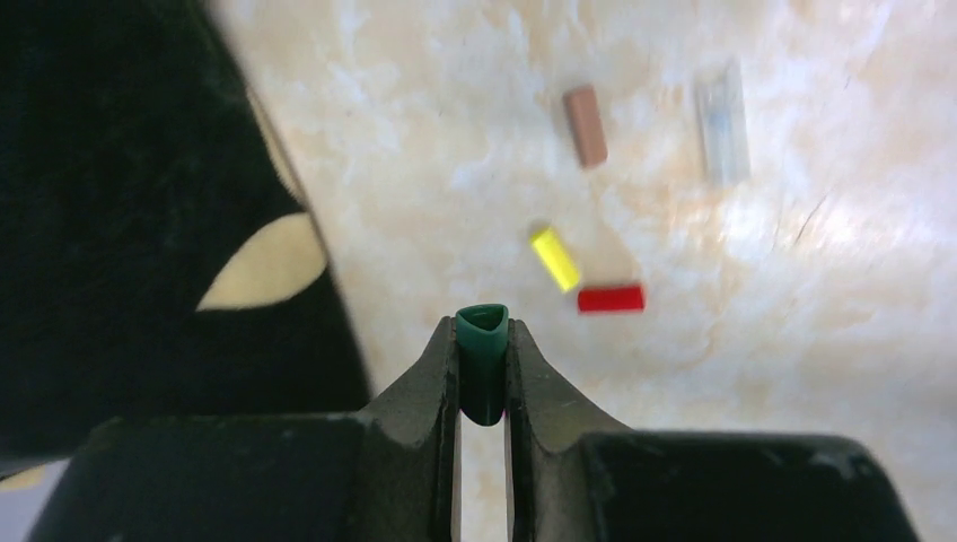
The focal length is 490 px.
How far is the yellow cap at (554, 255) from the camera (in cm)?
23.8
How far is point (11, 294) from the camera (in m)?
0.19
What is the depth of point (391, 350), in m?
0.32
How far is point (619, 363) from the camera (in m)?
0.26
